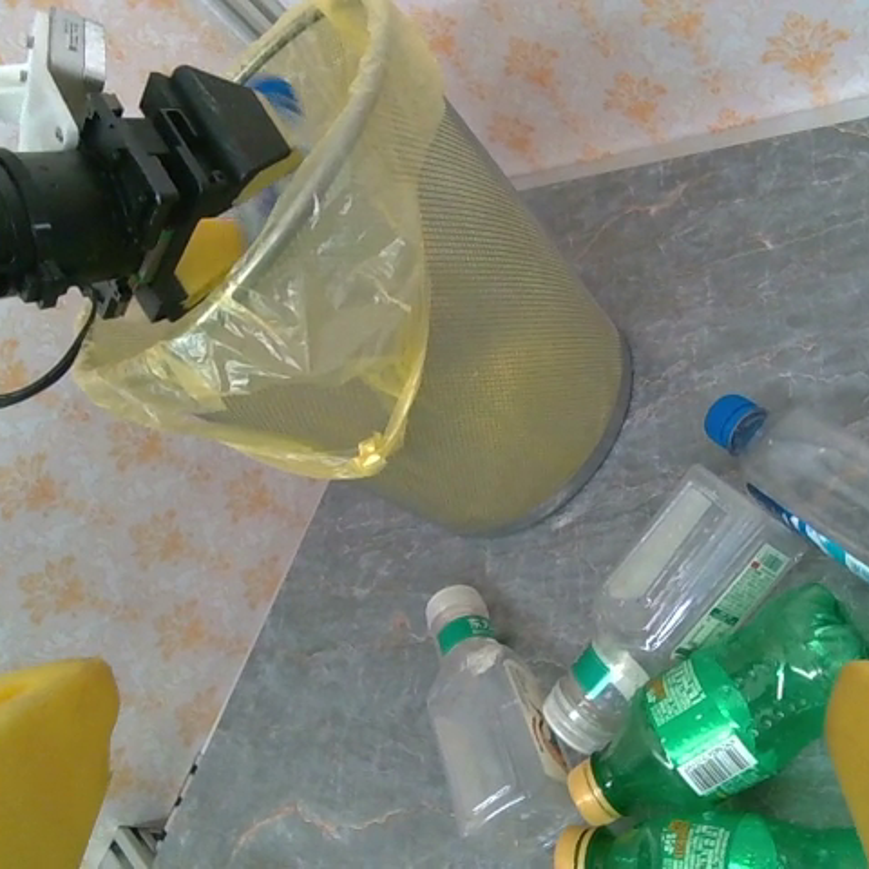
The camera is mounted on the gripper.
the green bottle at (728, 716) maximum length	6.2 inches
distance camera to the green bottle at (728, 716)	12.1 inches
